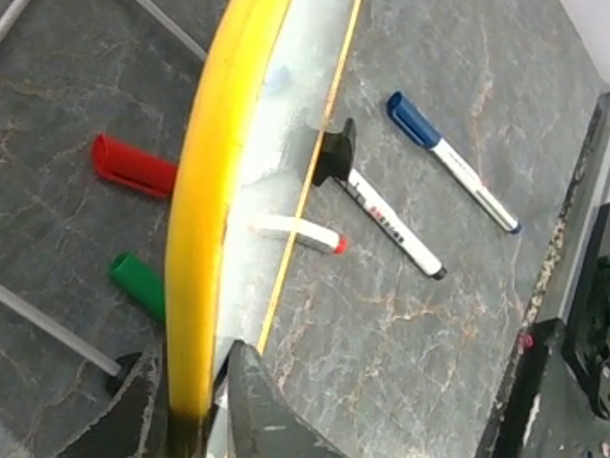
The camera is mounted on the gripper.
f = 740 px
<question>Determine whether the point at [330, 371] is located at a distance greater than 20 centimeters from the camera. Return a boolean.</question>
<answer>True</answer>
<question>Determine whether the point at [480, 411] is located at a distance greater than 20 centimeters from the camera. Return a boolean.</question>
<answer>True</answer>
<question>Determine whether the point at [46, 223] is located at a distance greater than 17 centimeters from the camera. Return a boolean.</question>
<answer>True</answer>
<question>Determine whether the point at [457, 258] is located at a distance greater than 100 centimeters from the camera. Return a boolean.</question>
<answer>False</answer>
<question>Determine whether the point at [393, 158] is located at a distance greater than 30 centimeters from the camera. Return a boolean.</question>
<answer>True</answer>
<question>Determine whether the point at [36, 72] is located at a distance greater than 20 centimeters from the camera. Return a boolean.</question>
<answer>True</answer>
